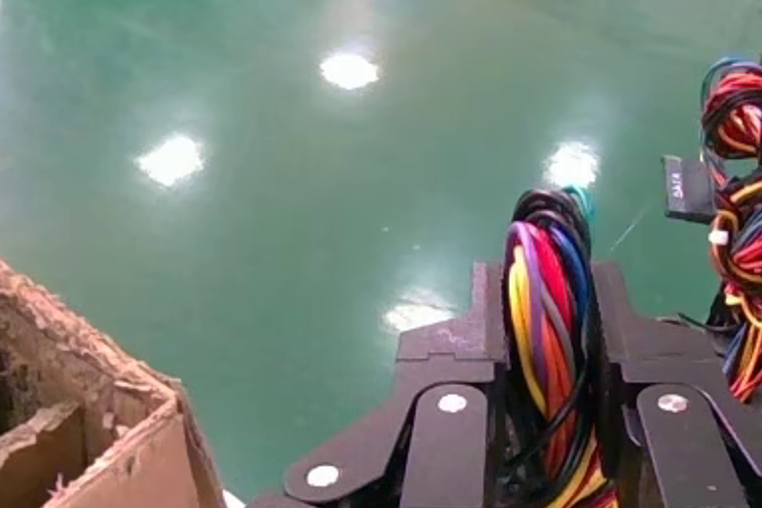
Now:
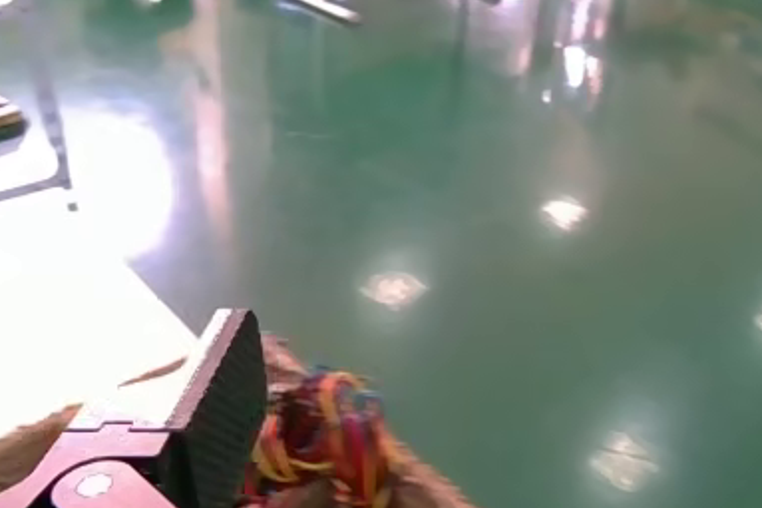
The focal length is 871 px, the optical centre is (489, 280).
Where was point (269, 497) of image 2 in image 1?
out of view
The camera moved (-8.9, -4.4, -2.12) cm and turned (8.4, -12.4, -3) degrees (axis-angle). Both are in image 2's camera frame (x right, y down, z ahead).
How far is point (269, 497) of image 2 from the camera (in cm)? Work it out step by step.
Match in image 1: out of view, so can't triangulate
Depth: about 43.7 cm
